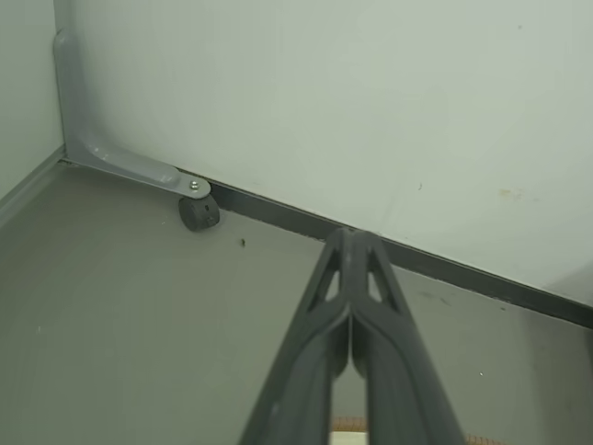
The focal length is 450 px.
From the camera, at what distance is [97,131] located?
0.716 meters

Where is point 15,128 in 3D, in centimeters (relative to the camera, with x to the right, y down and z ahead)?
(-33.5, -11.3, 56.6)

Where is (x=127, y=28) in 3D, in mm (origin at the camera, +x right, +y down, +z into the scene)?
(-218, -251, 604)

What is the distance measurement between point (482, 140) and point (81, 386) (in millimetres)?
575

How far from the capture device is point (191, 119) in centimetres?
66.8

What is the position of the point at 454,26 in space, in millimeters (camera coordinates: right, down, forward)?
(185, -230, 504)

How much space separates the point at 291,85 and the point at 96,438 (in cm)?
47.2

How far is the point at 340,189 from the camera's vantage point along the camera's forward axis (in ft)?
2.262

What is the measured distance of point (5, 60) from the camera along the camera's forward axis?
51.3 cm

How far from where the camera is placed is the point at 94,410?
0.500 m

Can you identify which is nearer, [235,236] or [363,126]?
[363,126]

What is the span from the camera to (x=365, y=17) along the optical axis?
0.524 meters

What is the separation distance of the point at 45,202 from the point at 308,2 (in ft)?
1.532

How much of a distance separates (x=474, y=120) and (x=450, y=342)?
0.339 meters

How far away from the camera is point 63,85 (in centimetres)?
61.5

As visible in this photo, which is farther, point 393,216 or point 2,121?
point 393,216

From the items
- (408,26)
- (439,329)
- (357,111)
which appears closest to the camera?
(408,26)

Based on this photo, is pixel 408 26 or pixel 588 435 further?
pixel 588 435

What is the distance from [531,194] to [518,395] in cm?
30.4

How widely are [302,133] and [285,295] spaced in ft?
0.780

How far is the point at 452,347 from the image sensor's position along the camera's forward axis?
66.5 centimetres

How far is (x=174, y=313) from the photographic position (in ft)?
1.987

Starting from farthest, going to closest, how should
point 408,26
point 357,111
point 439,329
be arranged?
point 439,329, point 357,111, point 408,26
